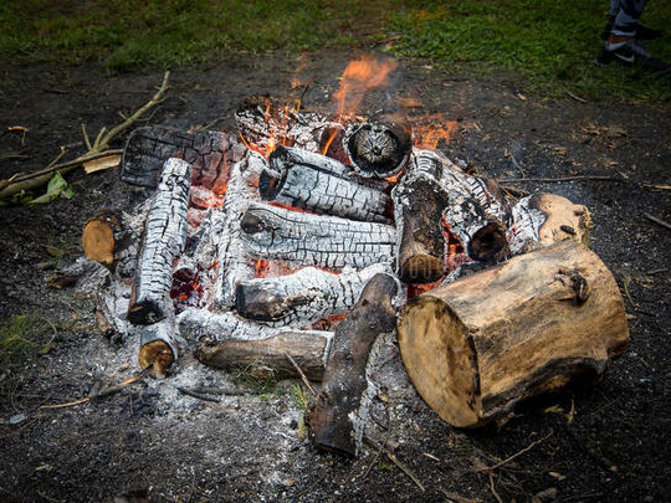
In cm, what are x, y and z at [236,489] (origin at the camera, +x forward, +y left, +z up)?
(222, 46, -112)

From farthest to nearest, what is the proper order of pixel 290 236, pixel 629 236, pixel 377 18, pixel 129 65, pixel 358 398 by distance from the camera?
pixel 377 18
pixel 129 65
pixel 629 236
pixel 290 236
pixel 358 398

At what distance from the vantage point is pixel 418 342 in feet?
8.27

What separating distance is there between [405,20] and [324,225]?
5.83 m

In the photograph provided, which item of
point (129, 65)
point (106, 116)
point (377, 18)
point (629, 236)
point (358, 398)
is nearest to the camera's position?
point (358, 398)

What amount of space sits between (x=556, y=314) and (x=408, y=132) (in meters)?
1.44

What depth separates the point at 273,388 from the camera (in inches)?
105

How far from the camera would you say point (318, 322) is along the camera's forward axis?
305cm

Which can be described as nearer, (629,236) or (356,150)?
(356,150)

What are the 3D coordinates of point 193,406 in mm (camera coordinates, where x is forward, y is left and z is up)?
(2605, 786, -858)

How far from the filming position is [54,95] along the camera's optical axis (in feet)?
19.3

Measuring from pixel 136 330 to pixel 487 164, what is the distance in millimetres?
3477

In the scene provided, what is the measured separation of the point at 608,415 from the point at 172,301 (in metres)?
2.59

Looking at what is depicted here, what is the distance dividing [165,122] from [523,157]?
384 cm

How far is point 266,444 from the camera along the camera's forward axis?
7.92 ft

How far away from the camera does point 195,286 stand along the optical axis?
10.6ft

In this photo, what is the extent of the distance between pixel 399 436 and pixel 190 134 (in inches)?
111

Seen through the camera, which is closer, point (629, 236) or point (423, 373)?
point (423, 373)

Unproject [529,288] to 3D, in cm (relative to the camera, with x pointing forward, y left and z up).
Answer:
(231, -94, -18)

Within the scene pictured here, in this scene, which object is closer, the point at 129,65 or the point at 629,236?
the point at 629,236

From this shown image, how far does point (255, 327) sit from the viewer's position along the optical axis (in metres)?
2.83

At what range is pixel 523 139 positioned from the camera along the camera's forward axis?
4975mm

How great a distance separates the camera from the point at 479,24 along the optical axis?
288 inches
